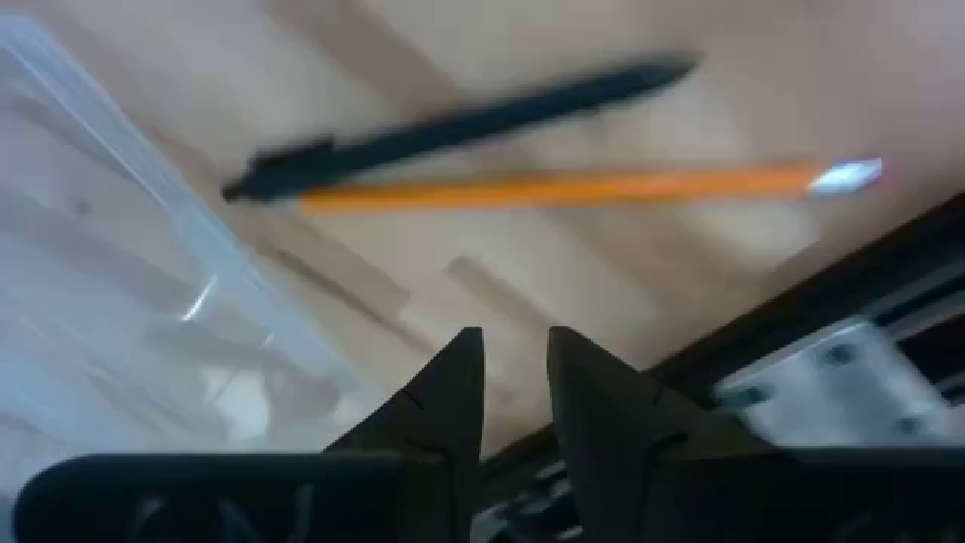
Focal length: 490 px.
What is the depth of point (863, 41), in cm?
12.4
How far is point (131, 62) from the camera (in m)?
0.139
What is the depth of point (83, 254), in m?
0.185
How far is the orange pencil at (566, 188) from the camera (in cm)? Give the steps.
Real span: about 18.3 cm
Opposite edges: (299, 200), (879, 176)
Span in the image = sqrt((879 - 299)^2 + (200 - 176)^2) = 580 px
Distance from the camera = focal length * real span / span in the image = 490 * 18.3 / 580 = 15.5 cm
